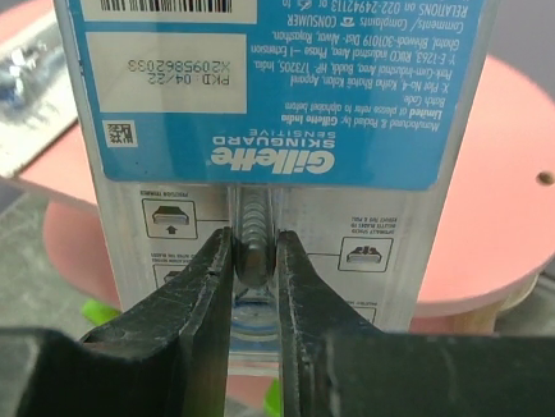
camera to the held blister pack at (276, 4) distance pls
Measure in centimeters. 9.2
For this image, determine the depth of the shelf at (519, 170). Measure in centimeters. 24.3
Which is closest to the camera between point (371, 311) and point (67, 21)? point (67, 21)
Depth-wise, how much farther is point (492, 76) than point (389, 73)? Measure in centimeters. 17.9
